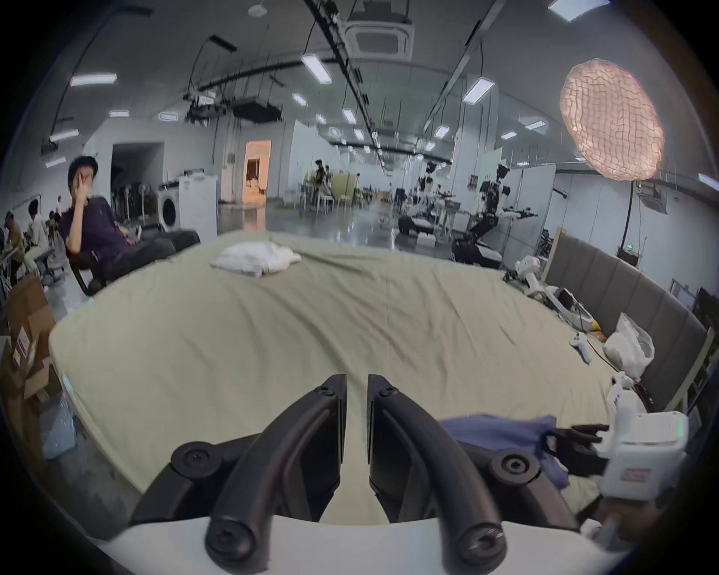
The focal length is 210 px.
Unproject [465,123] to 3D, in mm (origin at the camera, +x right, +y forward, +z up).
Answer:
(2933, 4238, 4572)

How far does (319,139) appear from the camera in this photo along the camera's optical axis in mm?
6152

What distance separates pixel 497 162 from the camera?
2760mm

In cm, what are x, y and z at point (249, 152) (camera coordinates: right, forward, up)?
(-376.4, 562.6, 460.7)

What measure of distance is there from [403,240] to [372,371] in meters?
3.486

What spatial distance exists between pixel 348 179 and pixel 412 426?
7.092 m

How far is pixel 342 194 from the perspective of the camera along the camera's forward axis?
251.68 inches

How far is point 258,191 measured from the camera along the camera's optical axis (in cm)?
626.1

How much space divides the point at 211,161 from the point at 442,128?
760.2 cm

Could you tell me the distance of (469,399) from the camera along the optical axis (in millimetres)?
293

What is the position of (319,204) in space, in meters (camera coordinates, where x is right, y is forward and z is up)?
(-1.096, 5.368, 2.266)

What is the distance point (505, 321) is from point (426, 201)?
3.702 meters

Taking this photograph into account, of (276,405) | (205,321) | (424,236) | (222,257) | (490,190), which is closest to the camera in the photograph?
(276,405)

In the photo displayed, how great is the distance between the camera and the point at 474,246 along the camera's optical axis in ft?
7.944

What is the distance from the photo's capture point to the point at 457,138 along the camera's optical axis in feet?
15.148

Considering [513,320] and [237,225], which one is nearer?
[513,320]

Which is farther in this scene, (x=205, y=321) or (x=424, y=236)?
(x=424, y=236)

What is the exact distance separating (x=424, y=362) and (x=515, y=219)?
3.598 metres

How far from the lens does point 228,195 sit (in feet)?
18.896

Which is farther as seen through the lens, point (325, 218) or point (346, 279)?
point (325, 218)

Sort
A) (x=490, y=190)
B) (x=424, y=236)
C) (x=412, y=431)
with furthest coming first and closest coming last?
1. (x=424, y=236)
2. (x=490, y=190)
3. (x=412, y=431)

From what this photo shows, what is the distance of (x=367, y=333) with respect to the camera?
1.379 feet

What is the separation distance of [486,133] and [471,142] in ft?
1.942
